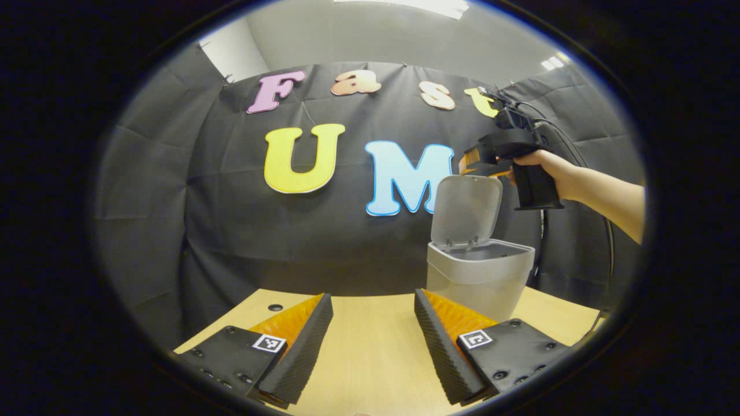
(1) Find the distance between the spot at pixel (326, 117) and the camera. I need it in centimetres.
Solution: 75.8 cm.
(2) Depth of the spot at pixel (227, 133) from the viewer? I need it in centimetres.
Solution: 68.2 cm.
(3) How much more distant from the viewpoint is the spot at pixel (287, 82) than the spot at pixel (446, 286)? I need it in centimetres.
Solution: 41.5 cm.
